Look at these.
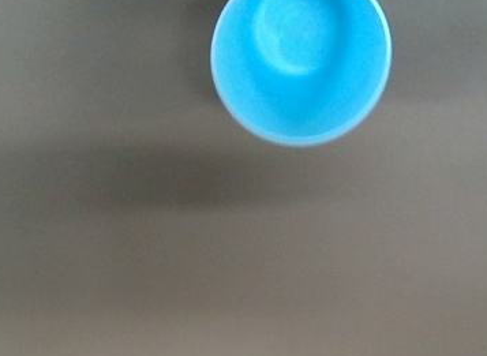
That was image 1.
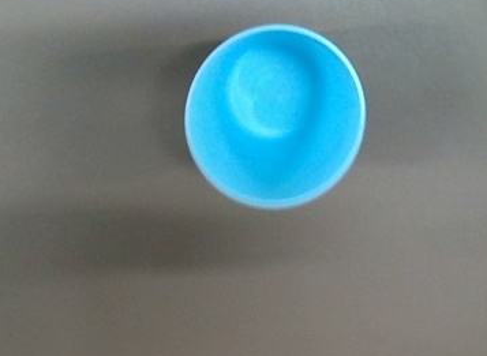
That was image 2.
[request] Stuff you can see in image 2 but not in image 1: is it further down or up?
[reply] up
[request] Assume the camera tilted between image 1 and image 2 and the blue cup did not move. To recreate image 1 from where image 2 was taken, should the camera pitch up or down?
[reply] down
